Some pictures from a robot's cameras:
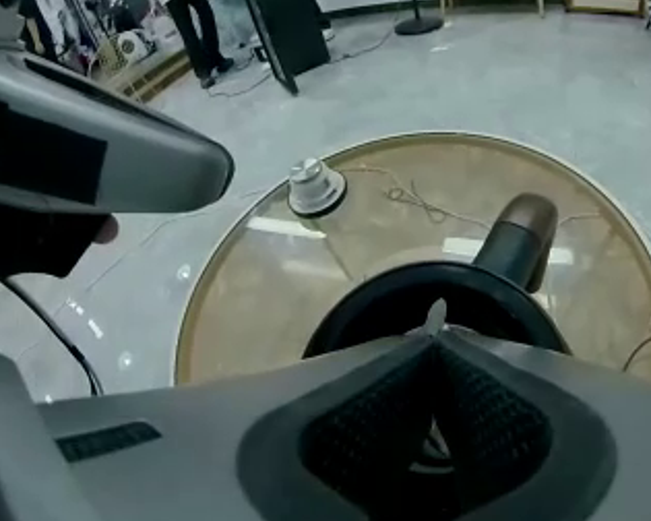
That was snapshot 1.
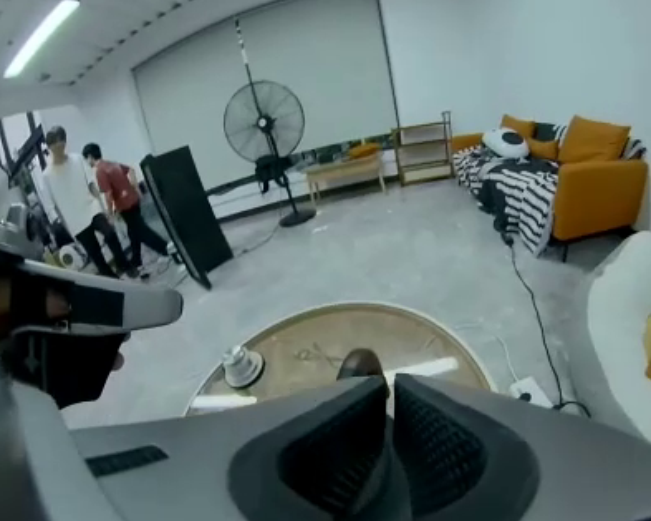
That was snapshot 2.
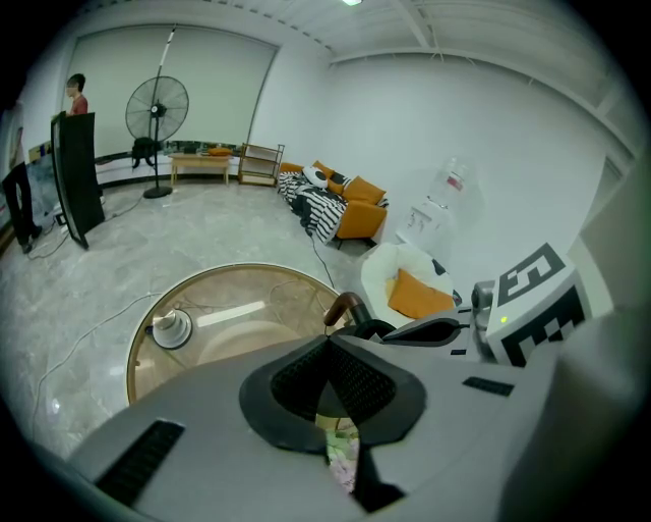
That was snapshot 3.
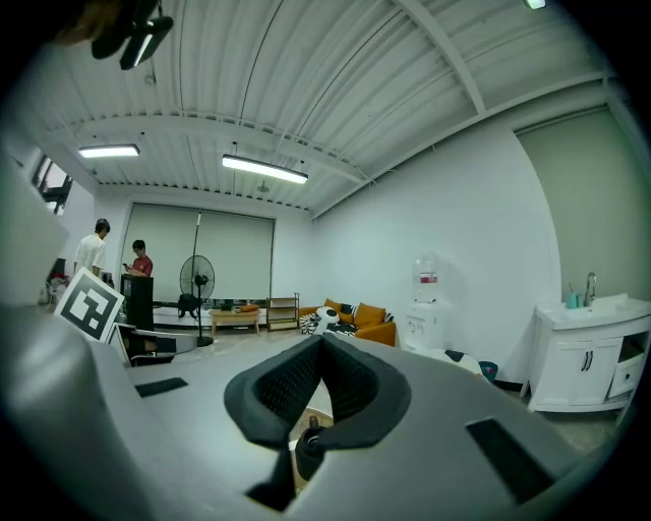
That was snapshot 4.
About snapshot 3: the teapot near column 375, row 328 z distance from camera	0.18 metres.
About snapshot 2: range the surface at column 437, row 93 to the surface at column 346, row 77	1.16 metres.
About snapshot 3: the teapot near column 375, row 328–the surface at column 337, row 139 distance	2.77 metres.
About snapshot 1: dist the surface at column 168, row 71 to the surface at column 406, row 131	3.29 metres.
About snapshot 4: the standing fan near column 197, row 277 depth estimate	2.05 metres.
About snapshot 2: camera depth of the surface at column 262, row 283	1.85 metres.
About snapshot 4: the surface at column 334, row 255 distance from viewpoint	3.22 metres.
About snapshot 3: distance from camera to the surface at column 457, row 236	1.26 metres.
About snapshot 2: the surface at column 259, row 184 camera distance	3.38 metres.
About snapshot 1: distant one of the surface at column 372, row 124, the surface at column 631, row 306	The surface at column 372, row 124.
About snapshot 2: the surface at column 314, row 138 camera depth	3.17 metres.
